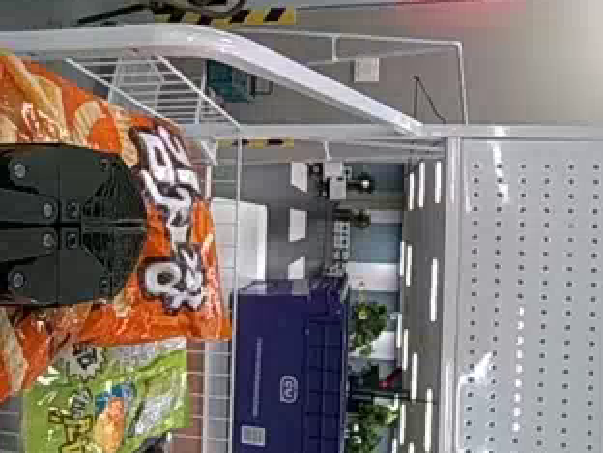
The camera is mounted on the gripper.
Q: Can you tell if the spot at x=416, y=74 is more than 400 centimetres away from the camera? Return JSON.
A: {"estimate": false}
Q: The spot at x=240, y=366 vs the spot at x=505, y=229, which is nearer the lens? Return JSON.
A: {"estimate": "spot at x=505, y=229"}
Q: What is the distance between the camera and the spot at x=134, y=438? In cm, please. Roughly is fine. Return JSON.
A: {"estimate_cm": 39}
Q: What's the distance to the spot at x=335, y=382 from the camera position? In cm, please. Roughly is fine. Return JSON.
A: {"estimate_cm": 112}
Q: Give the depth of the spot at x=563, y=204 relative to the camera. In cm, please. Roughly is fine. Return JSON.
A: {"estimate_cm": 47}
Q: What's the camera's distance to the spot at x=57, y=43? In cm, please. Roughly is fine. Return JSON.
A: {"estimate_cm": 26}
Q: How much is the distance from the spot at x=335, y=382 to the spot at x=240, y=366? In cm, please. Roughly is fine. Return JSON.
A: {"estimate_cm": 27}
